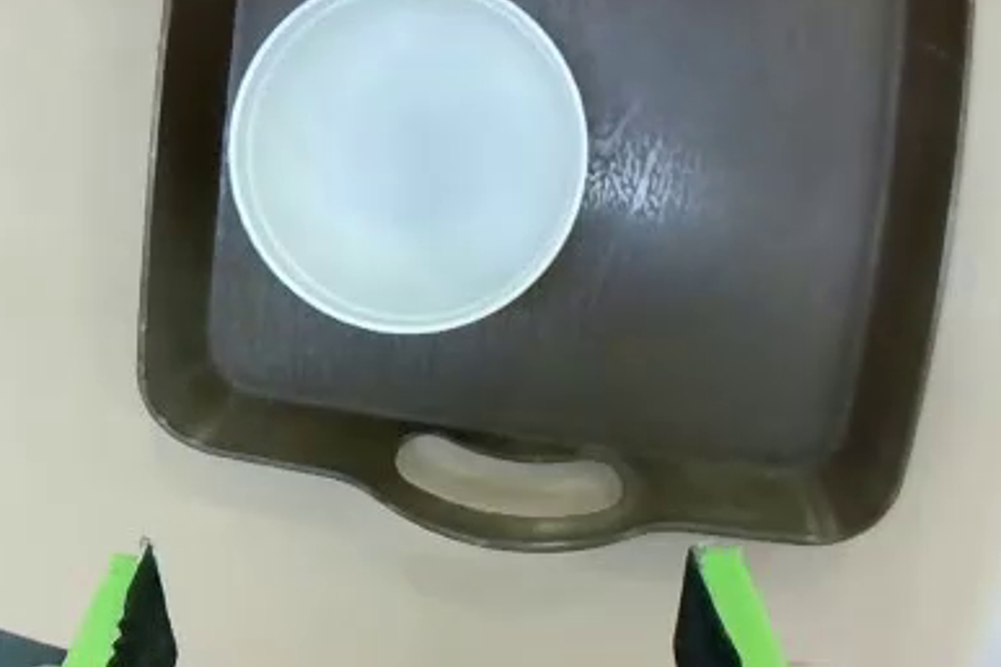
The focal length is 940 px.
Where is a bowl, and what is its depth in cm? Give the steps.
Pixel: (404, 148)
Edges: (279, 23), (537, 281)
Apparent size = √((537 - 279)² + (281 - 23)²) = 365 px
Physical size ≈ 12.4 cm
Depth = focal length · physical size / apparent size = 940 · 12.4 / 365 = 31.9 cm
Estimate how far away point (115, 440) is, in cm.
38.2
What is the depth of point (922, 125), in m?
0.293
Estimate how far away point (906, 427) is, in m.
0.299
